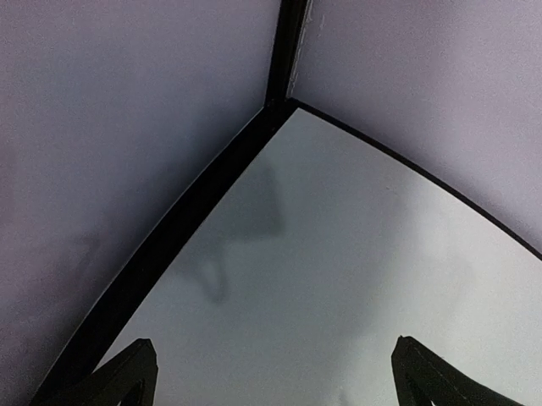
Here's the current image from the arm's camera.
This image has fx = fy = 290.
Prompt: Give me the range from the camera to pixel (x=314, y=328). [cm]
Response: 30.6 cm, roughly.

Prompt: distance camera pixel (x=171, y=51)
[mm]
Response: That's 246 mm.

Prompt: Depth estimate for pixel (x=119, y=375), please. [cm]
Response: Estimated at 6.7 cm.

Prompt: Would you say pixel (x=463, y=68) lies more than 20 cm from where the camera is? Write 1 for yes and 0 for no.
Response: 1

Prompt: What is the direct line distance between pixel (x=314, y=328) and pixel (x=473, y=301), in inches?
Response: Roughly 10.1 in in a straight line.

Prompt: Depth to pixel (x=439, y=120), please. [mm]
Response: The depth is 393 mm.

